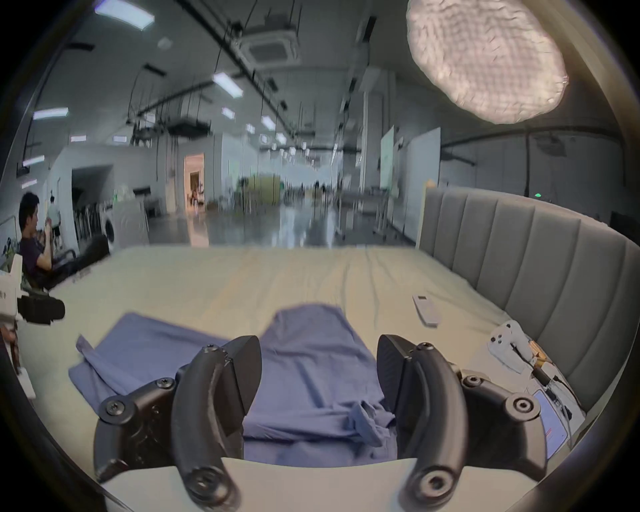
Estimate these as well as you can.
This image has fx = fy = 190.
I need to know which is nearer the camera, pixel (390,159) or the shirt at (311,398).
shirt at (311,398)
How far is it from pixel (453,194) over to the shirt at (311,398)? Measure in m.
0.88
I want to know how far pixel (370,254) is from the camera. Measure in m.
0.88
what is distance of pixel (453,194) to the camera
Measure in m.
0.66
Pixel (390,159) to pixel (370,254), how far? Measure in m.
3.42
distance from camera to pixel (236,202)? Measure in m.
5.90
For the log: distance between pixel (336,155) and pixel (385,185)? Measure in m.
3.55
